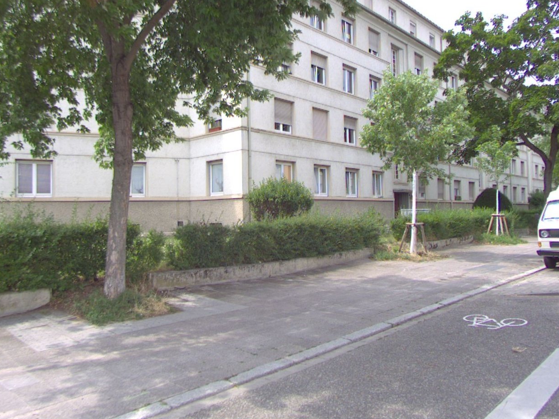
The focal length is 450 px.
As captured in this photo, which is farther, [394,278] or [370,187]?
[370,187]

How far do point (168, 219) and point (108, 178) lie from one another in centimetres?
357

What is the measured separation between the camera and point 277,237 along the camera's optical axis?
1131 centimetres

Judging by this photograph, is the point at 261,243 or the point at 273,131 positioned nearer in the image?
the point at 261,243

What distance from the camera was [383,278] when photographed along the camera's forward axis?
10.7 m

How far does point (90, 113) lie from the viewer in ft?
25.8

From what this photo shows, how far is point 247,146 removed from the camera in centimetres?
2055

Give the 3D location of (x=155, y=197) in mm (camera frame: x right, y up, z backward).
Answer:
(-6195, 592, -21895)

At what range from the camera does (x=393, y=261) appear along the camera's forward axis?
13547mm

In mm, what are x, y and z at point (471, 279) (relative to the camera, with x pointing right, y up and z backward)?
(4186, -1485, -10636)

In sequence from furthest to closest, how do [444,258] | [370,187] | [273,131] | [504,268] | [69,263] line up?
1. [370,187]
2. [273,131]
3. [444,258]
4. [504,268]
5. [69,263]

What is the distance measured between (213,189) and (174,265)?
531 inches

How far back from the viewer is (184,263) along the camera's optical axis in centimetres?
892

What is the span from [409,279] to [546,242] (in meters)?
4.92

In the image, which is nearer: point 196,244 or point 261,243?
point 196,244

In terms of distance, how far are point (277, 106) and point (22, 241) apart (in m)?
17.5

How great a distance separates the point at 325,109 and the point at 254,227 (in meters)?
16.6

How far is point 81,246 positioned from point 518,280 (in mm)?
9395

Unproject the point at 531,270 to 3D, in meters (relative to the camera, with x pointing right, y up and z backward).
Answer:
(6.29, -1.49, -12.37)

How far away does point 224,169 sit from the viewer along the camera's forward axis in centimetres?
2115

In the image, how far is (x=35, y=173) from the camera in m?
19.5

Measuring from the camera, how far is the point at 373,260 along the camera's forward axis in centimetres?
1365

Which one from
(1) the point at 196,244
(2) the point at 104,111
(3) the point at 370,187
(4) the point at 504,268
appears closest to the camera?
(2) the point at 104,111
